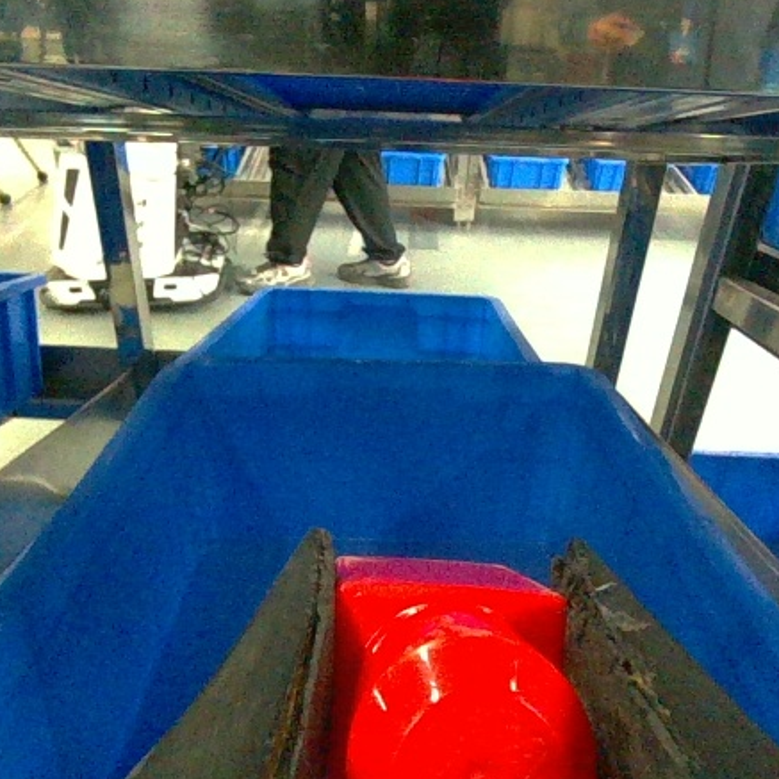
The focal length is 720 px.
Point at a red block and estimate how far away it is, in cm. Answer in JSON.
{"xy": [450, 701], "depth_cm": 7.0}
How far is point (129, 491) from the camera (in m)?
0.403
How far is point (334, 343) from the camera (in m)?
0.993
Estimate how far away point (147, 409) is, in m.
0.464
